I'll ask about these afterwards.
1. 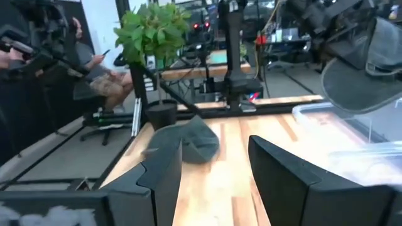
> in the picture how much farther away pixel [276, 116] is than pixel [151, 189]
~0.722 m
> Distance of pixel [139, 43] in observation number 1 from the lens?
~0.534 m
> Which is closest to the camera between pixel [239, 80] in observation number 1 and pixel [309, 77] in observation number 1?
pixel [239, 80] in observation number 1
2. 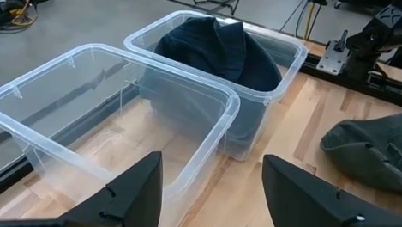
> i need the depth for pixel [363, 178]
~0.430 m
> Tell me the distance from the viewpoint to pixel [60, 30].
~2.576 m
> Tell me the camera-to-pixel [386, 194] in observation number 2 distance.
~0.428 m
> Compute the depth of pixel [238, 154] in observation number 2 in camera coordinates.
~0.452 m
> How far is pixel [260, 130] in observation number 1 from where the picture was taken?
~0.687 m
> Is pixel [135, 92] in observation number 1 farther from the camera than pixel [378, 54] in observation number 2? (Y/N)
Y
